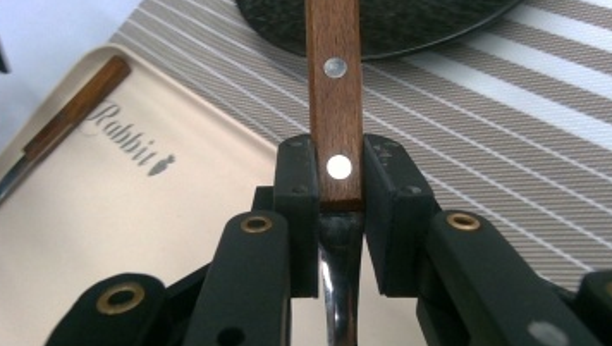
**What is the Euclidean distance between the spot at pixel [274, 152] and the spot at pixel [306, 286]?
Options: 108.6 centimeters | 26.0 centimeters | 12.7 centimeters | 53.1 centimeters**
12.7 centimeters

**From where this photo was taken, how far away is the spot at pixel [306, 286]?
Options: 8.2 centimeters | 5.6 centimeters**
8.2 centimeters

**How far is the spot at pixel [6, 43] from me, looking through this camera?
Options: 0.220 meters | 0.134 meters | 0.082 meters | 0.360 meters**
0.360 meters

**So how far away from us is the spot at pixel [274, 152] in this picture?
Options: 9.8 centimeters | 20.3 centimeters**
20.3 centimeters

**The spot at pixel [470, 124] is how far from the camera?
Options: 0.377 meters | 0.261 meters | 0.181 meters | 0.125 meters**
0.181 meters

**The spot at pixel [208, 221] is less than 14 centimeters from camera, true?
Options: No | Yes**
No

